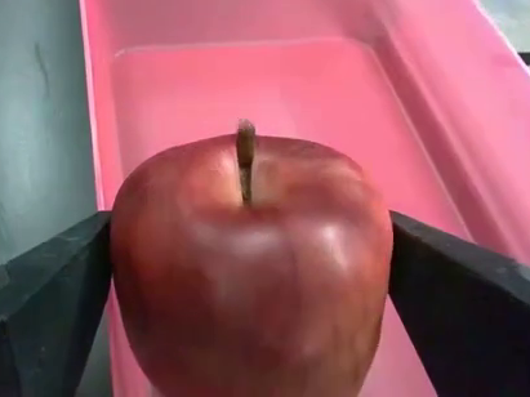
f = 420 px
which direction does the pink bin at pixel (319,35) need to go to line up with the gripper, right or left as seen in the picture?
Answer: left
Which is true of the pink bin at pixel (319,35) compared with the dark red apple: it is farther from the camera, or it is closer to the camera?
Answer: farther
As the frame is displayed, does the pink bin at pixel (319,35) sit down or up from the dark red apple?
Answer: up
